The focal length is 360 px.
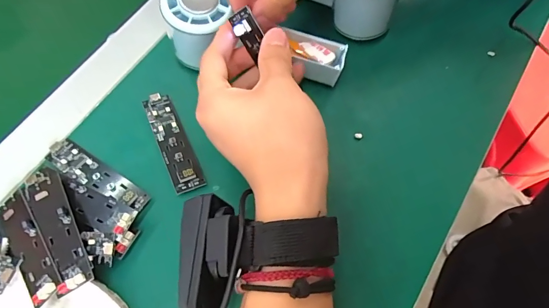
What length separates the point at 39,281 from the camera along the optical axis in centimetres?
23.0

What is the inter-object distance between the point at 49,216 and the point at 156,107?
0.374 ft

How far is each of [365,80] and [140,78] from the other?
0.198 metres

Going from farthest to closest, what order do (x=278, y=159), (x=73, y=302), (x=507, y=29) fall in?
(x=507, y=29) → (x=73, y=302) → (x=278, y=159)

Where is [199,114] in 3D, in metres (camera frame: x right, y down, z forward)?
(-0.048, -0.025, 0.231)

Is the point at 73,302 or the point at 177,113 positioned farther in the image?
the point at 177,113

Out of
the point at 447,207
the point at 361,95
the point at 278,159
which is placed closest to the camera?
the point at 278,159

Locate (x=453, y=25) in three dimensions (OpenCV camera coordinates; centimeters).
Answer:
(17.5, -12.6, 35.2)

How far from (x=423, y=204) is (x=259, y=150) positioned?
154 millimetres

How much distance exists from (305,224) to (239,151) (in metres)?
0.058

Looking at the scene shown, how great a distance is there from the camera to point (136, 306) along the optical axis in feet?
0.831

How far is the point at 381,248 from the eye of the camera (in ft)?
0.899

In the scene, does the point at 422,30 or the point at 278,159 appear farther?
the point at 422,30

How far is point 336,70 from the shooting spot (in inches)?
11.57

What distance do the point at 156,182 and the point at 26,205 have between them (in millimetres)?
90

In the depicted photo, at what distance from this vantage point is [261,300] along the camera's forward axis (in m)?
0.189

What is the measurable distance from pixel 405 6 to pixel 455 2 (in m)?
0.056

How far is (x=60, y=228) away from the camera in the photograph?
24.7cm

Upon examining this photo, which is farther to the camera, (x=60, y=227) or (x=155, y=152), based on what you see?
(x=155, y=152)

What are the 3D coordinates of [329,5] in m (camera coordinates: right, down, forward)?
(0.051, -0.138, 0.335)

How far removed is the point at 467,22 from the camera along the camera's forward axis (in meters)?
0.354

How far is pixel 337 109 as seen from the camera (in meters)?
0.302

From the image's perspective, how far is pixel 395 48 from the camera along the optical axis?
34.1 cm
